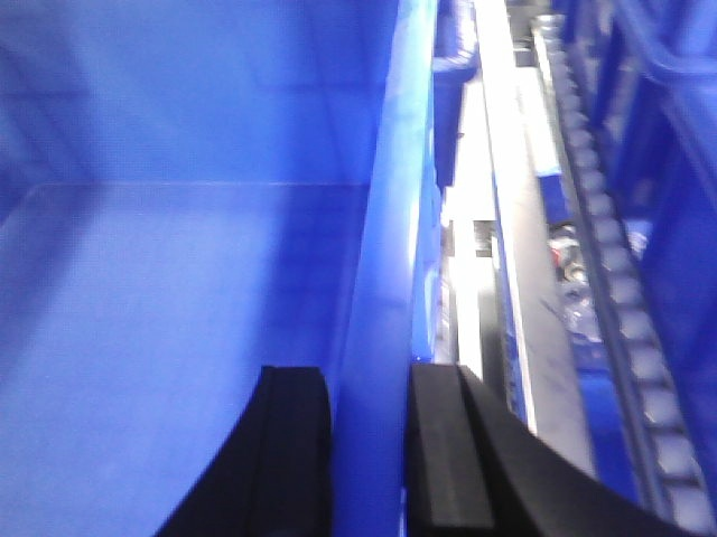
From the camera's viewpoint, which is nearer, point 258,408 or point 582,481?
point 582,481

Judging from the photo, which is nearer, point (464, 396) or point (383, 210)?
point (464, 396)

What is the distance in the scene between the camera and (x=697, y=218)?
1.253 feet

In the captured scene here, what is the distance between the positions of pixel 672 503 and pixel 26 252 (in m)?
0.462

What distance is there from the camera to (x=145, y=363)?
1.021 feet

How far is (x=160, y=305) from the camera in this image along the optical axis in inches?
12.41

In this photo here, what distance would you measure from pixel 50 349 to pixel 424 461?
31.5 centimetres

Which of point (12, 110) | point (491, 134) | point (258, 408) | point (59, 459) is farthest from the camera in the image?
point (491, 134)

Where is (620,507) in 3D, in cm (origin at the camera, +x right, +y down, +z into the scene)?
(3.2, 3.1, 6.8)

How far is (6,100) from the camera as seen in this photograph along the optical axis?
36.4 cm

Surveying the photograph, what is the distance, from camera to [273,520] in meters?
0.071

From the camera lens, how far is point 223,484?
0.076 m

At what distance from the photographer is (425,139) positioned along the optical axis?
0.620 ft

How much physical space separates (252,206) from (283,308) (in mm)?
81

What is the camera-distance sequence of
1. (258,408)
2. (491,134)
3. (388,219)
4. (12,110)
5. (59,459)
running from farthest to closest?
(491,134) > (12,110) > (59,459) > (388,219) > (258,408)

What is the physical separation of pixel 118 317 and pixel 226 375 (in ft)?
0.237

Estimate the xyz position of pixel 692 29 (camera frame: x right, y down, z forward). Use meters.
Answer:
(0.252, -0.166, 0.421)

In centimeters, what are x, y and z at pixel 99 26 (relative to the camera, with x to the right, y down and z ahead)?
(-15.1, -13.0, 32.5)

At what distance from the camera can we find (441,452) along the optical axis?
0.288 feet

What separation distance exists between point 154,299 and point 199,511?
26.4 cm

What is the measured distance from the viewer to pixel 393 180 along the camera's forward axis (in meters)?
0.163

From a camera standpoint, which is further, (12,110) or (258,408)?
(12,110)

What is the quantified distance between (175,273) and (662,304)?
1.185ft
